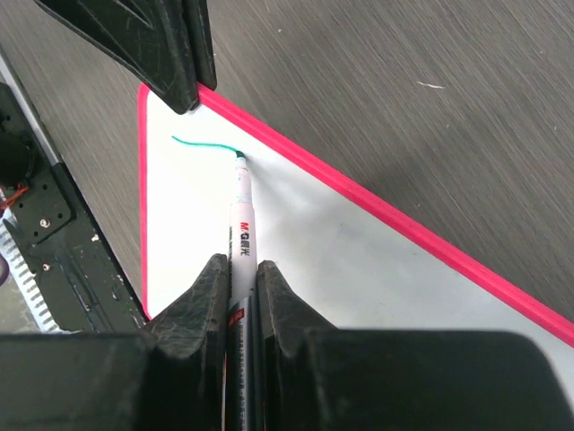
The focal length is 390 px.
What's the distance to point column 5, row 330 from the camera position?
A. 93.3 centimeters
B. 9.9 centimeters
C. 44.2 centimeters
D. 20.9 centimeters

C

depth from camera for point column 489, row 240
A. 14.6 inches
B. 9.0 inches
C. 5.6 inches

A

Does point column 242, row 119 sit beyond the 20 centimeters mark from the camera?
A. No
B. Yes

A

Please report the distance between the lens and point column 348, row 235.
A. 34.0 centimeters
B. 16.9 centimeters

B

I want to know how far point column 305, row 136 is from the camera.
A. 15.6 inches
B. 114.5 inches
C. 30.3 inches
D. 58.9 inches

A

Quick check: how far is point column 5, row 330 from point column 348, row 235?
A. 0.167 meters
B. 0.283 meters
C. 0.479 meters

C

